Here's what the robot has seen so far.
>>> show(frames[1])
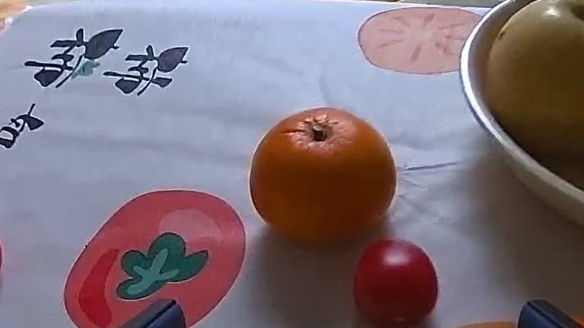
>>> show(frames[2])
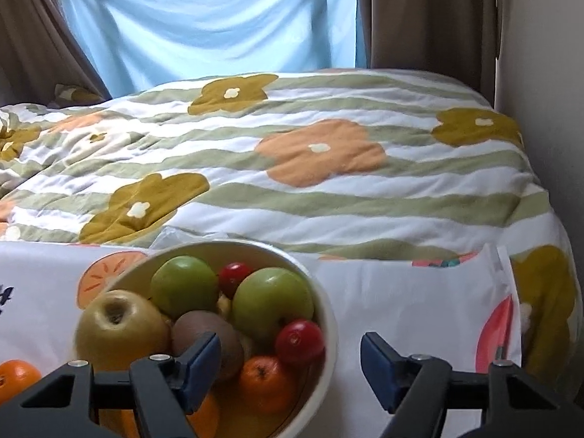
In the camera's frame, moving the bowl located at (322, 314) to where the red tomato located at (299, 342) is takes 0.6 inches to the left, 0.5 inches down and 1.0 inches back.
